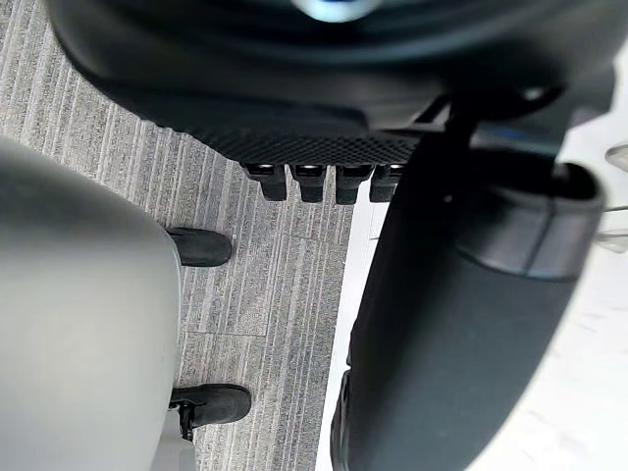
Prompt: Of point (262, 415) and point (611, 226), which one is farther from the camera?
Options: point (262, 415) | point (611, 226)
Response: point (262, 415)

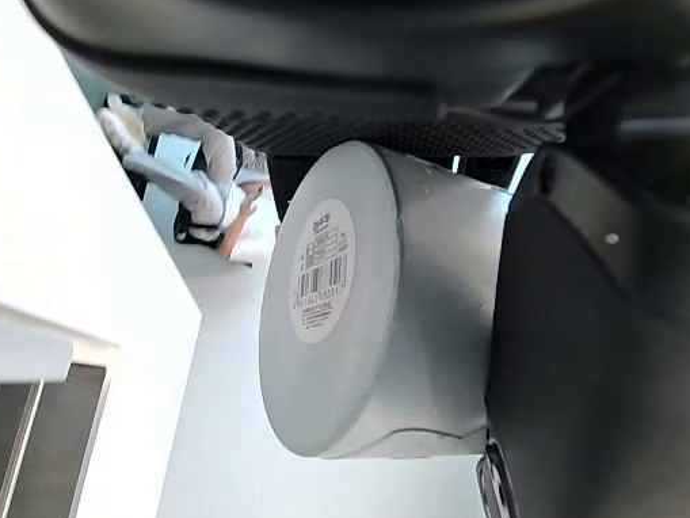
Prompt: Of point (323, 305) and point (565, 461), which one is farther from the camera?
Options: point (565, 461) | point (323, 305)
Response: point (323, 305)

